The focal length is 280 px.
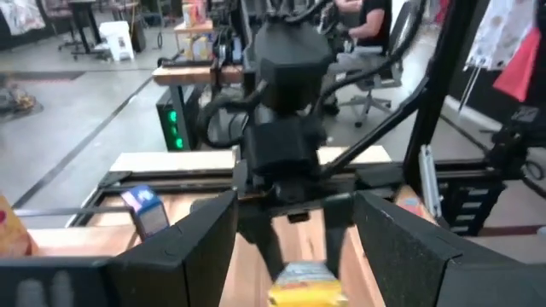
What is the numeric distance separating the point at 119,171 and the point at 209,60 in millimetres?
1167

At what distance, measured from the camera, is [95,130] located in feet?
9.162

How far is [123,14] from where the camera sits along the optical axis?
5.066m

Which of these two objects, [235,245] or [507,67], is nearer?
[235,245]

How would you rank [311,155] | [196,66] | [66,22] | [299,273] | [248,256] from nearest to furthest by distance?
[299,273], [311,155], [248,256], [196,66], [66,22]

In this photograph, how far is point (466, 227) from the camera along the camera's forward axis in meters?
0.741

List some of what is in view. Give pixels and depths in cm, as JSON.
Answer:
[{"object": "box", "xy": [303, 286], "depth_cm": 15.8}]

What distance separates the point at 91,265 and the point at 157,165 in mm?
775

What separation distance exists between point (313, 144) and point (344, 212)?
0.200 ft

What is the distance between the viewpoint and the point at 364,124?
275.8 centimetres

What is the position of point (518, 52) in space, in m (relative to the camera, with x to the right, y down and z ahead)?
(2.319, -0.985, 2.603)

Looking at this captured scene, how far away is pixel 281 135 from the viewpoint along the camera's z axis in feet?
0.679

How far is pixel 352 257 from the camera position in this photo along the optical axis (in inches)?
19.74

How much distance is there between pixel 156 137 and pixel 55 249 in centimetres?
247.2

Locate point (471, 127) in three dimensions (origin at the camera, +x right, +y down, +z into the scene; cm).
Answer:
(210.4, -30.4, 292.8)

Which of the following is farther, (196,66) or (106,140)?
(106,140)

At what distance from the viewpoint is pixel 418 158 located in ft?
2.060

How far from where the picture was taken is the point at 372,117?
2.886m
